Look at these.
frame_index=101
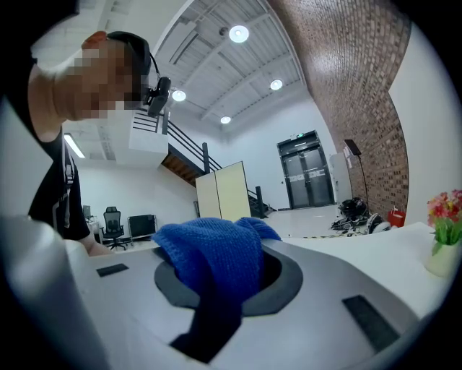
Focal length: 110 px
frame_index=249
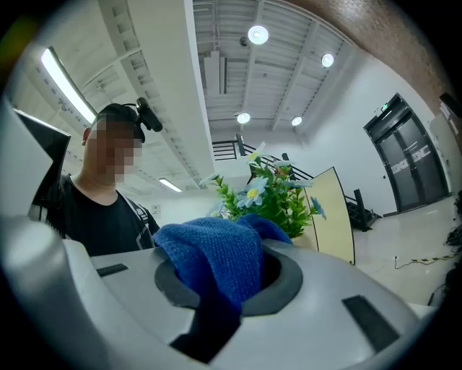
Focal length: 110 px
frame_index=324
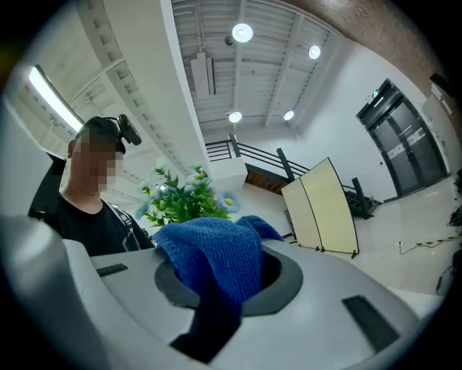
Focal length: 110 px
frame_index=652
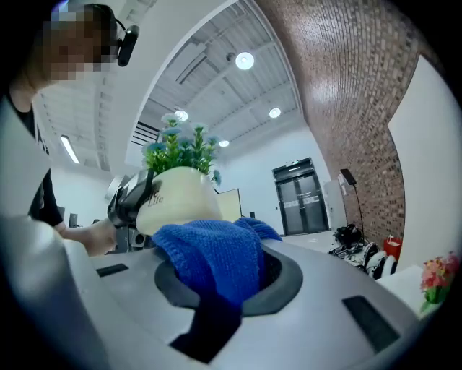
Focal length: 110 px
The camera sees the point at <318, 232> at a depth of 359 cm.
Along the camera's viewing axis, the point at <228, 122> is 570 cm out.
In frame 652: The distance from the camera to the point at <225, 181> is 700 cm.
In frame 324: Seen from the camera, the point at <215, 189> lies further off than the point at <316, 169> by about 233 cm.
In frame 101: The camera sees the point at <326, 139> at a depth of 353 cm.
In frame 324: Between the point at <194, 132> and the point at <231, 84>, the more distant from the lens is the point at <231, 84>.
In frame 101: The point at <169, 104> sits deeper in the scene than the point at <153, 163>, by 115 cm.
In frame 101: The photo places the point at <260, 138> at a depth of 554 cm.
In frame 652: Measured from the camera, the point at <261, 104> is 467 cm away.
